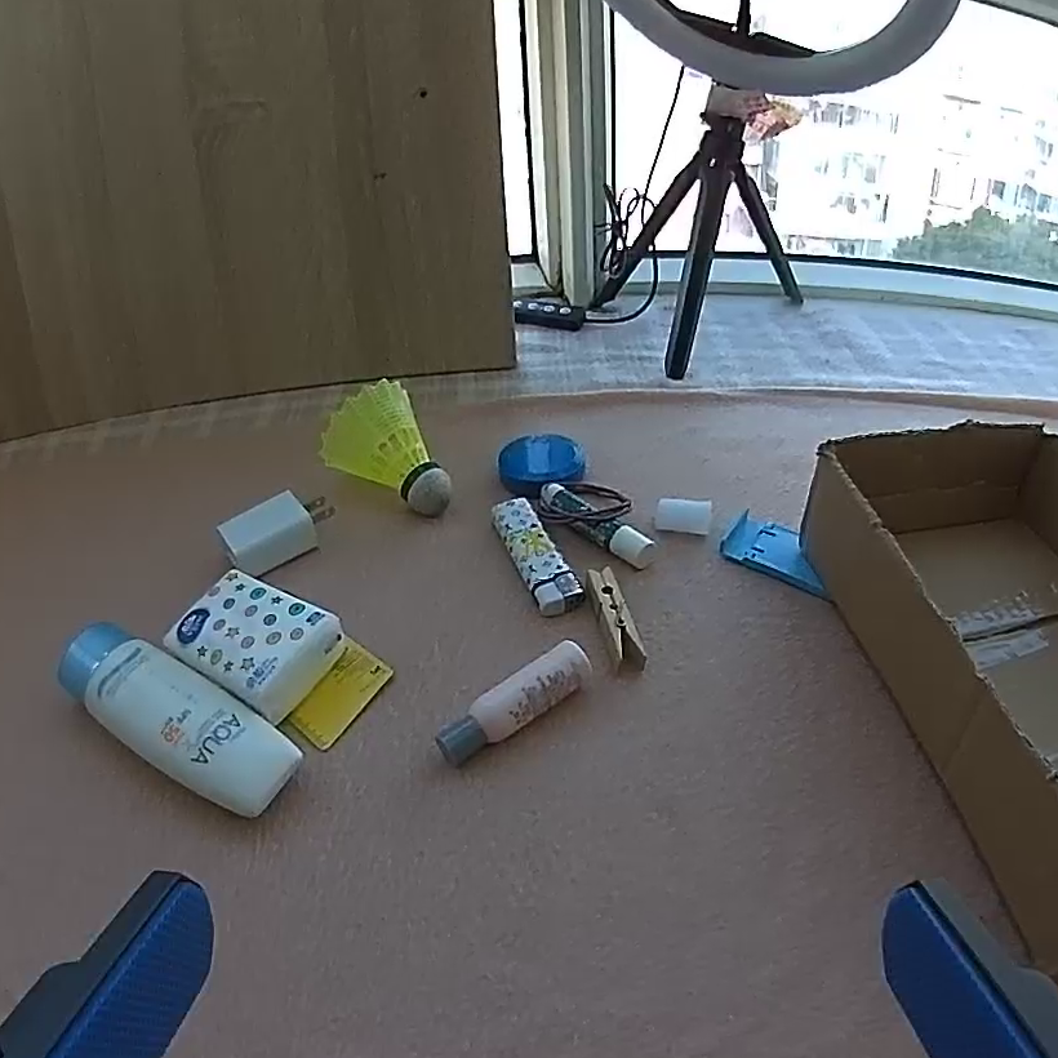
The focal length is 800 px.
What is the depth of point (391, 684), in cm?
35.8
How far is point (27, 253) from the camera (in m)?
0.46
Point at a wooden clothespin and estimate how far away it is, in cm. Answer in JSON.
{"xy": [601, 585], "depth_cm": 37.8}
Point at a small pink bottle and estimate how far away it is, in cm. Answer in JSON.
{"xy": [558, 671], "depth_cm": 33.4}
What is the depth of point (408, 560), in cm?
41.4
